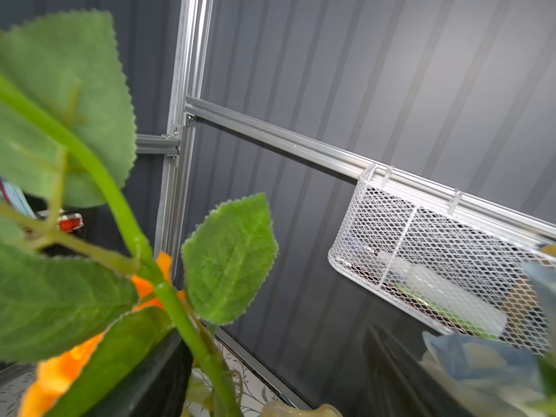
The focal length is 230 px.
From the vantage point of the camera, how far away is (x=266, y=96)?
42.3 centimetres

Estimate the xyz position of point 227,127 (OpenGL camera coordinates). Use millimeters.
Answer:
(-99, 150, -460)

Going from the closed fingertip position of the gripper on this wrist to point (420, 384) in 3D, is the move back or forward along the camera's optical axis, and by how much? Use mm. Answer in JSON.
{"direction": "back", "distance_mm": 34}

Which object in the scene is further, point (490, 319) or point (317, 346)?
point (317, 346)

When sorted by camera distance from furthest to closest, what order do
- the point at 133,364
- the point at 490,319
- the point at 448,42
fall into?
the point at 448,42 > the point at 490,319 > the point at 133,364

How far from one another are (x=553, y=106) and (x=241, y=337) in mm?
626

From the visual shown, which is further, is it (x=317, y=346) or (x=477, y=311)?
(x=317, y=346)

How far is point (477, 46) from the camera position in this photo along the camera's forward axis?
265 mm

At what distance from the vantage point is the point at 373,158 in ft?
1.126

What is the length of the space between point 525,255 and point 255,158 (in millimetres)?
397

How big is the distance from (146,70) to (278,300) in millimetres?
487

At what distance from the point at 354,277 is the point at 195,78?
0.473 metres

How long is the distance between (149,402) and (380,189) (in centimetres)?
29.9

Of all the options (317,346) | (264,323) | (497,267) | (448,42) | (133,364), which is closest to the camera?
(133,364)

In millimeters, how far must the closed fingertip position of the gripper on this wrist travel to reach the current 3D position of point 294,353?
450

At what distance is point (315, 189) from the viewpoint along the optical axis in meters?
0.403

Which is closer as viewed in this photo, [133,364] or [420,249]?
[133,364]

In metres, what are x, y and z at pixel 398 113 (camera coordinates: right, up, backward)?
(0.166, 0.122, -0.317)

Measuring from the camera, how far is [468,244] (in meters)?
0.267

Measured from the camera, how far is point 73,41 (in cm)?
6.4

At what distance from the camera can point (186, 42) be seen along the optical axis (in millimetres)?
462

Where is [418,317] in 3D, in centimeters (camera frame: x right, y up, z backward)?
(14.6, -10.6, -24.2)

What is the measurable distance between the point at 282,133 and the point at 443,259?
0.948 ft

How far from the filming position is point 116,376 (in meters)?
0.066

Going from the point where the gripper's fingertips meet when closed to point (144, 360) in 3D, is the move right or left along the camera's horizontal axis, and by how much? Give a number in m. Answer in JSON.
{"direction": "left", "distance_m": 0.040}

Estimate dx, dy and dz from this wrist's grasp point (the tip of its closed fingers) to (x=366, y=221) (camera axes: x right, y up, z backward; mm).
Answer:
(116, 33, -214)

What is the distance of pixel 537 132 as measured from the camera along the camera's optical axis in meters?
0.249
